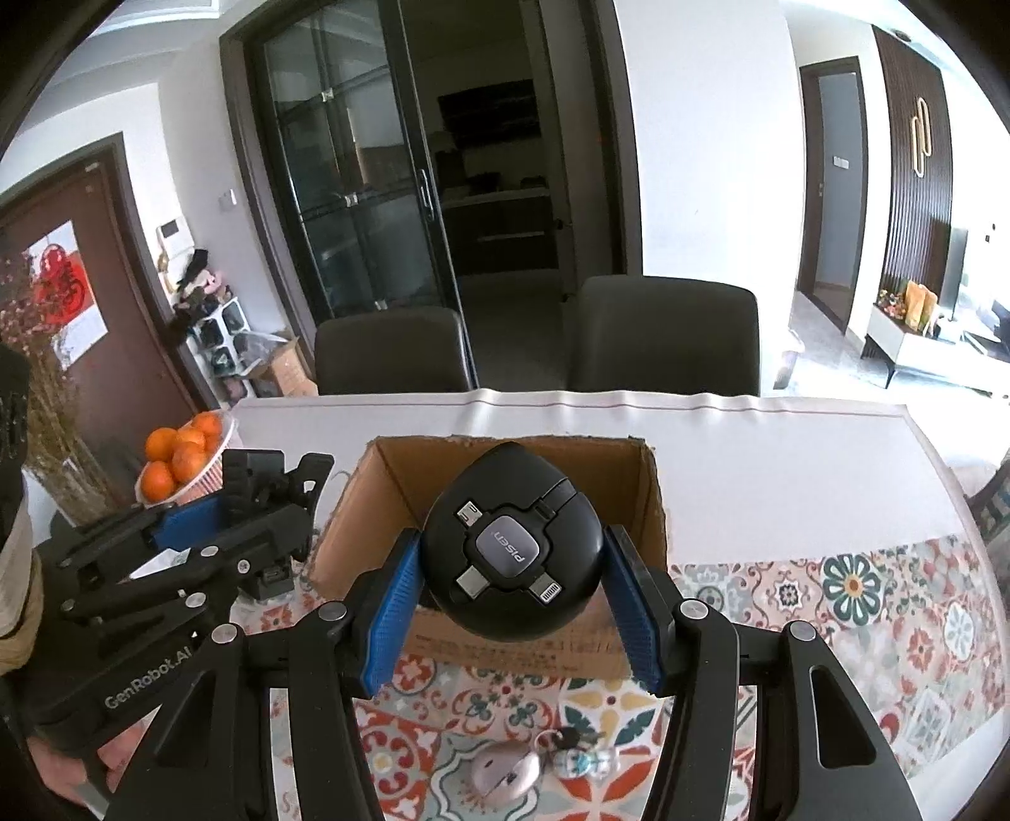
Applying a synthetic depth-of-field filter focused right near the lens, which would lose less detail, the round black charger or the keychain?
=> the round black charger
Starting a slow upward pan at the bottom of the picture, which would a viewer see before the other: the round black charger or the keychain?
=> the keychain
